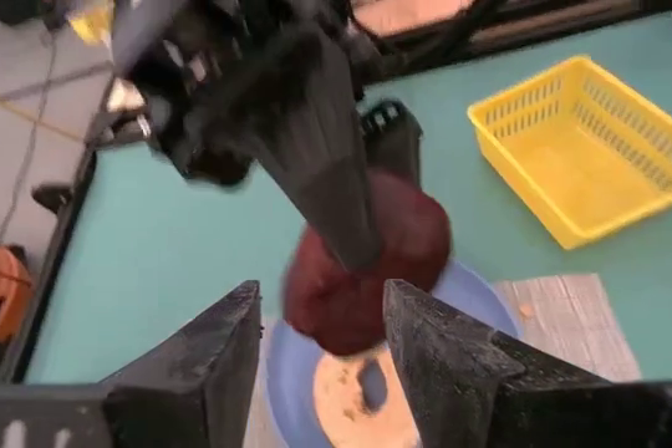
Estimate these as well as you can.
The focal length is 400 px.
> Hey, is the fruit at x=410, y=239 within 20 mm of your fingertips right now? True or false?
False
